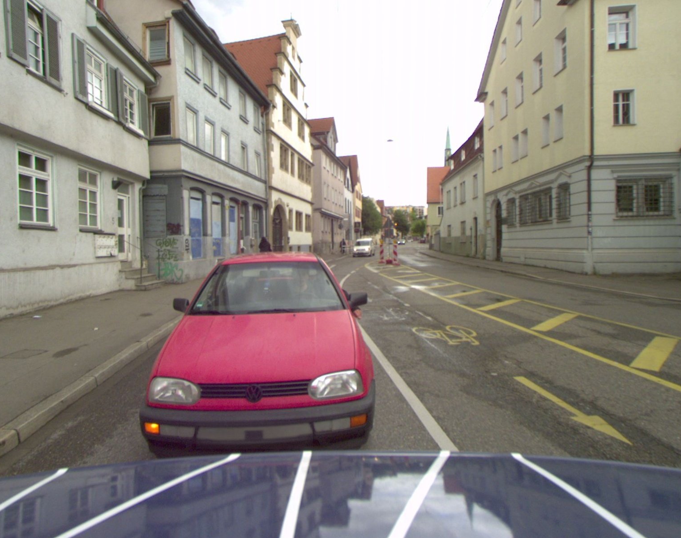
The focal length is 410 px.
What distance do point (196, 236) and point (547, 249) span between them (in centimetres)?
1566

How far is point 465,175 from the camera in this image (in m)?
33.3

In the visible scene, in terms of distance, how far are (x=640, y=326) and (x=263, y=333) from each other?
7740 mm

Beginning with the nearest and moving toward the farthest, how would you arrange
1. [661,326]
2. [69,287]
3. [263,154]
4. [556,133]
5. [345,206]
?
[661,326], [69,287], [556,133], [263,154], [345,206]

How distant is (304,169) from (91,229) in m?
22.4

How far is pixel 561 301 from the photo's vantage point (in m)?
11.4

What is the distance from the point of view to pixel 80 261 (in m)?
9.63

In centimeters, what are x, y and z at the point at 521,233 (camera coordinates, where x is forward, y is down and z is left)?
(2254, -193, -948)

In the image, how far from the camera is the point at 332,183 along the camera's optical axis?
41.4 m

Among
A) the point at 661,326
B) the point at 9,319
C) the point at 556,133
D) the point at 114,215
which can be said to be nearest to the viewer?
the point at 9,319

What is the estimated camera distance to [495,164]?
85.3 ft

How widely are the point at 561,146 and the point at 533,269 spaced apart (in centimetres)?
560

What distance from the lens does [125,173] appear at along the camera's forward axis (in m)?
11.4

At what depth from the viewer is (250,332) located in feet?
11.2

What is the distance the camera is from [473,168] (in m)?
31.1

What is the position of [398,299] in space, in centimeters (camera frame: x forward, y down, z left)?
(1158, 83, -152)

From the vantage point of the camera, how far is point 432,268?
2280 centimetres

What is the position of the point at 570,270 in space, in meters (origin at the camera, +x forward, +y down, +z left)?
(17.53, 0.01, -9.24)

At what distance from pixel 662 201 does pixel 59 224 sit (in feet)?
65.0

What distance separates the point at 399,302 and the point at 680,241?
12.4 meters

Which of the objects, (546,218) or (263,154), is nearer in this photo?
(546,218)

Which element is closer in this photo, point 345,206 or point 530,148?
point 530,148

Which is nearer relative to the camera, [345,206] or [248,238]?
[248,238]
